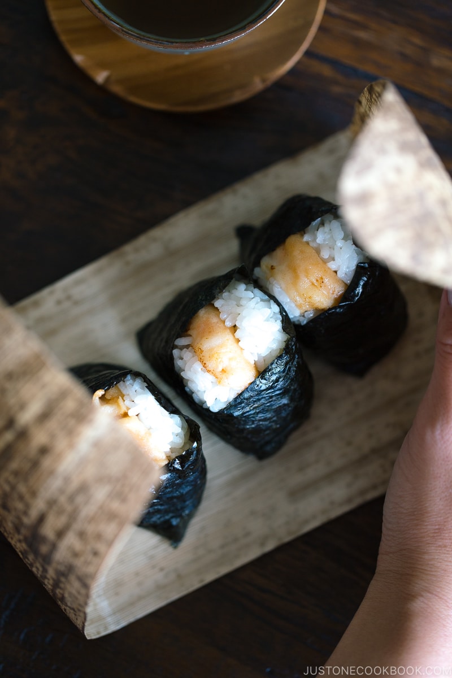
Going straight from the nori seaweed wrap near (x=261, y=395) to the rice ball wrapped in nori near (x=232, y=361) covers 20 mm.
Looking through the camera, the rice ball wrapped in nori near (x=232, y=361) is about 358 mm away.
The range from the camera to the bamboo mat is 405 mm.
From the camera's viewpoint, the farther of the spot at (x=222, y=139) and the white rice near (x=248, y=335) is the spot at (x=222, y=139).
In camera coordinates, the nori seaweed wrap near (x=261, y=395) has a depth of 364 mm.
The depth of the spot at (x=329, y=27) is 420 mm.
